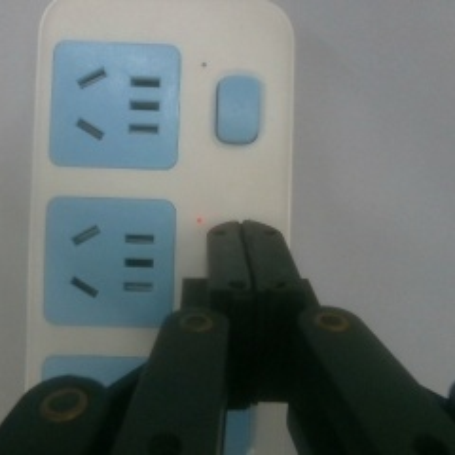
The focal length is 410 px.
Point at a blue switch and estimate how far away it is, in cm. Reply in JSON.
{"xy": [239, 107], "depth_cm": 11.0}
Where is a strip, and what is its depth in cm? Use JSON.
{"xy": [116, 190], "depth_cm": 11.0}
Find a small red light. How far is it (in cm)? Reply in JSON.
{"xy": [200, 220], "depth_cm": 11.0}
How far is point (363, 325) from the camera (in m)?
0.07
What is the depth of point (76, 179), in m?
0.11
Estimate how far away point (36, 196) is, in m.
0.11
